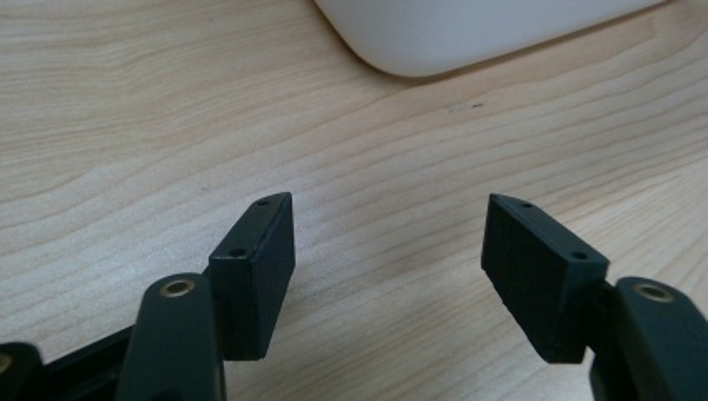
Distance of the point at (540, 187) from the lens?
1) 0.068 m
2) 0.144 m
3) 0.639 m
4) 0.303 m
2

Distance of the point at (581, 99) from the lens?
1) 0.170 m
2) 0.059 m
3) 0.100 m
1

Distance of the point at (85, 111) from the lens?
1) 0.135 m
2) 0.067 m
1

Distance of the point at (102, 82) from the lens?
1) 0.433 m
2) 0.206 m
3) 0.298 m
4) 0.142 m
4

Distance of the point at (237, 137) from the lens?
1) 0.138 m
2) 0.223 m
1

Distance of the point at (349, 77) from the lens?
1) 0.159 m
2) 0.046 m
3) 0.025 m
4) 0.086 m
1

